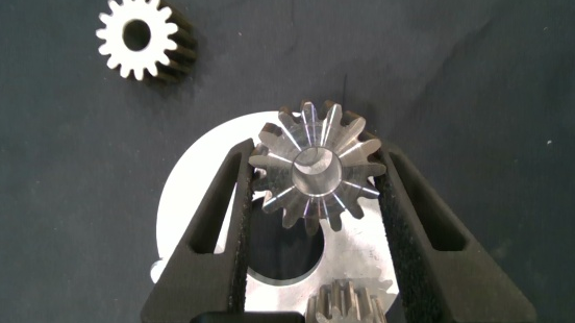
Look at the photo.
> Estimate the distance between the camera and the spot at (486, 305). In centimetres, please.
6.6
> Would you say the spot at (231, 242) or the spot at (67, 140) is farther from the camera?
spot at (67, 140)
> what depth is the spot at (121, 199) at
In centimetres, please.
19.8
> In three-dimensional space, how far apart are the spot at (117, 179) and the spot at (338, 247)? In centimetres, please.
13.3
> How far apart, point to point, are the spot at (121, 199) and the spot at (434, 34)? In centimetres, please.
19.4
